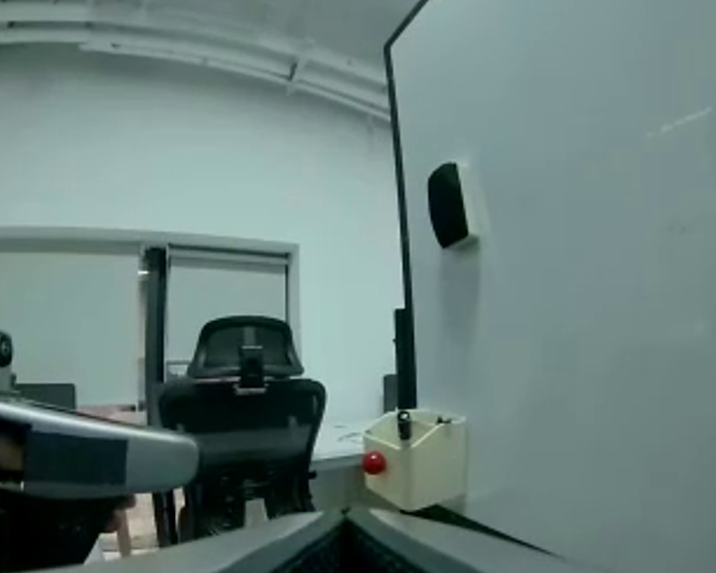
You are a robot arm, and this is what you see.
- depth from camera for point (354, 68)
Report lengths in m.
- 2.079 meters
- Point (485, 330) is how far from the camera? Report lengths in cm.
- 42.4 centimeters
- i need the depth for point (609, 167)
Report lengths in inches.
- 11.6 inches
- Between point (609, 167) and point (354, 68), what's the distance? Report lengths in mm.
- 2189 millimeters
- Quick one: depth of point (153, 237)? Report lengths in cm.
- 178.4 centimeters
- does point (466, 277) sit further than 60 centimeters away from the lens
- No
